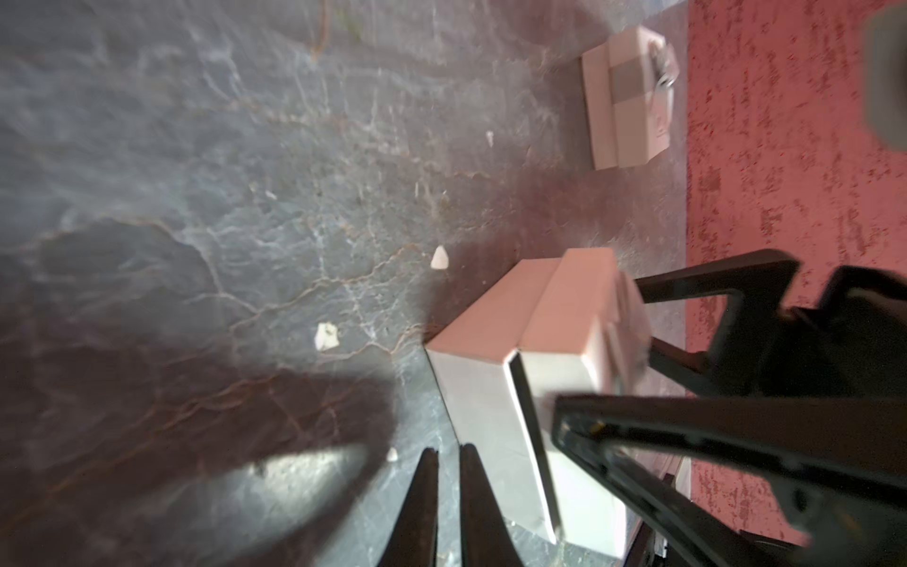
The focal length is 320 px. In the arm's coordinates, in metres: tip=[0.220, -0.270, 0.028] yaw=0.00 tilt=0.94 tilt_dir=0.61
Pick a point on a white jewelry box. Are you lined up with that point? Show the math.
White jewelry box: at (491, 373)
Spot straight below the gripper: (409, 442)
Offset right in the image ≈ 0.007 m
Offset up in the image ≈ 0.025 m
Image right, in the arm's axes = (cos(yaw), sin(yaw)) = (cos(0.00), sin(0.00)) = (1.000, 0.000)
Image up, in the arm's axes = (-sin(yaw), cos(yaw)) = (0.000, 1.000)
Move = offset right × image right + offset up × image up = 0.007 × (1.000, 0.000) + 0.025 × (0.000, 1.000) = (0.007, 0.025) m
Goal = tip + move = (0.220, -0.270) + (0.007, 0.025) = (0.227, -0.245) m
Distance to move = √(0.007² + 0.025²) = 0.026 m
Lined up (within 0.02 m)? 0.026 ≥ 0.02, so no
